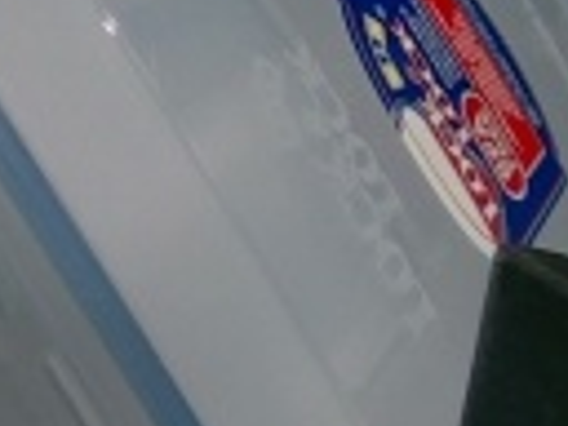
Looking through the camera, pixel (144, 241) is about 0.10 meters away.
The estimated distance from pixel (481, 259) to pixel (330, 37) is 0.04 meters.
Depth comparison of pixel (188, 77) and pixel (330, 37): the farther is pixel (330, 37).
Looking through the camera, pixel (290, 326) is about 0.11 meters away.
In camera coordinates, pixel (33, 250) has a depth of 0.09 meters.
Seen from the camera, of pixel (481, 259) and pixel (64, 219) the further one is pixel (481, 259).
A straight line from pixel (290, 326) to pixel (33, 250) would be 0.03 meters long.
